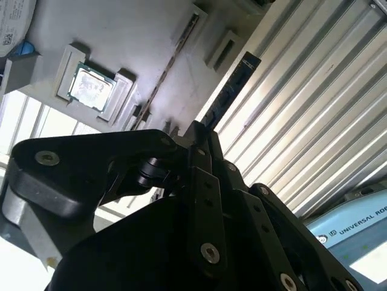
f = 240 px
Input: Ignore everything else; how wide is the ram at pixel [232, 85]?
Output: approximately 1.0 cm
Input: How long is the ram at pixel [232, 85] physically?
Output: approximately 4.9 cm
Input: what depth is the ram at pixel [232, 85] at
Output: approximately 14.0 cm
